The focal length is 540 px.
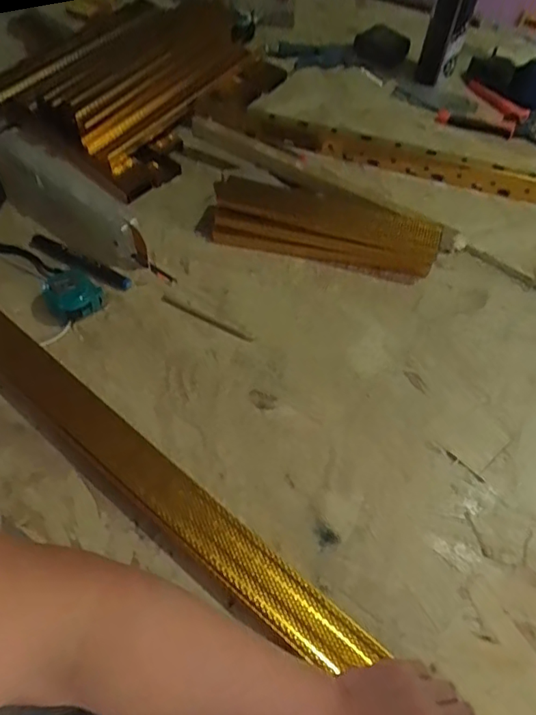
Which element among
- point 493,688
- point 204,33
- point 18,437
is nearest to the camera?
point 493,688

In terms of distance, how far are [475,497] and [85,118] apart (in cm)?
70.0

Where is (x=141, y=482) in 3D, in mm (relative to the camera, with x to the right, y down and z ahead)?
(-128, 128, 550)

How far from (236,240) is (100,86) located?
0.29m

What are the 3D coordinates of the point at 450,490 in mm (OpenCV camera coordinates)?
(194, 141, 576)

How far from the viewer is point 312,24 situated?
1.05m

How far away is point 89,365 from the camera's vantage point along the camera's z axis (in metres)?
0.64

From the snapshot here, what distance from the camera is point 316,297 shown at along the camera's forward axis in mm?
688

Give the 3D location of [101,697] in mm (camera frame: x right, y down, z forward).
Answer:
(-86, 176, 280)

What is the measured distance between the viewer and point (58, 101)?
2.499 ft

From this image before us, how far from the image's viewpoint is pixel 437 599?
0.52 metres

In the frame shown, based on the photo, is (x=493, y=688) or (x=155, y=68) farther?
(x=155, y=68)

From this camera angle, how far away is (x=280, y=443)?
59.3 cm

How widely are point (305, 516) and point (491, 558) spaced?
190 mm

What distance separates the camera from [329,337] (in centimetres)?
66.0

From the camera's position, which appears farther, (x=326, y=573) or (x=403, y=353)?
(x=403, y=353)

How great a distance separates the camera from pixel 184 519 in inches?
20.66

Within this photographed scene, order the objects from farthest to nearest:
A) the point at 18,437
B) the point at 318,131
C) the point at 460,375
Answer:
the point at 318,131
the point at 460,375
the point at 18,437

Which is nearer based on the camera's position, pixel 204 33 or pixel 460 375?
pixel 460 375

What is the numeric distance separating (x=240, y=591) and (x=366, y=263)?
1.478 feet

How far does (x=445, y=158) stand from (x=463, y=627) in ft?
2.05

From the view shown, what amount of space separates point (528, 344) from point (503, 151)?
14.75 inches

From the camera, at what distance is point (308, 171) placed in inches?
30.94
